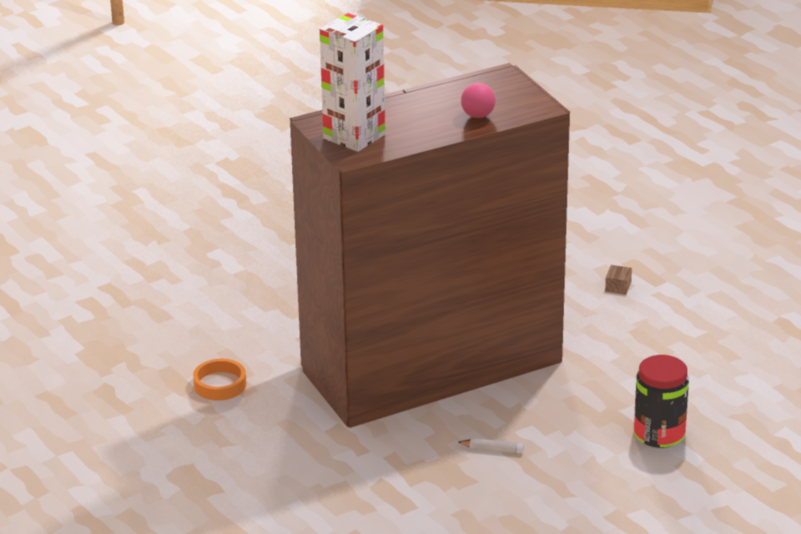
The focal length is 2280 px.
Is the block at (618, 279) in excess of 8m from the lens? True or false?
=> false
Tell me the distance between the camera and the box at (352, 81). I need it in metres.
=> roughly 3.57m
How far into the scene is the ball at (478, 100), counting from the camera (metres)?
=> roughly 3.68m
